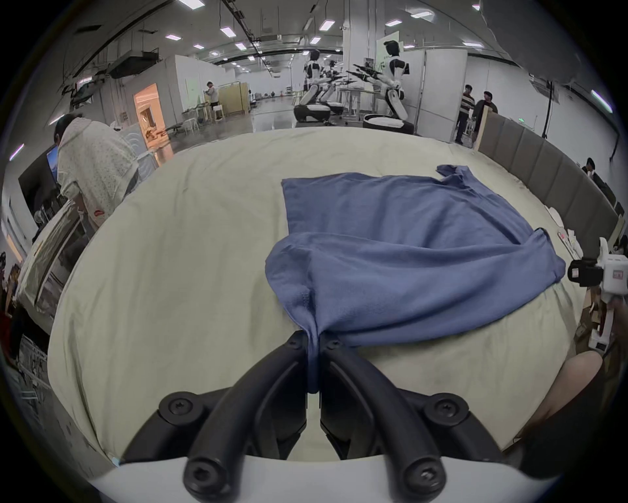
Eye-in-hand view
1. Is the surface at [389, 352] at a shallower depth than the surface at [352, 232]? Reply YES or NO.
YES.
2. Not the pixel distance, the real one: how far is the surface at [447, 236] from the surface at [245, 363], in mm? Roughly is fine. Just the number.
296
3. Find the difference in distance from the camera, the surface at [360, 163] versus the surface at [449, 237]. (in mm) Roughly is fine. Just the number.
209
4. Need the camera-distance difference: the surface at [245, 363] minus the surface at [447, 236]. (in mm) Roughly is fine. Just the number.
-84
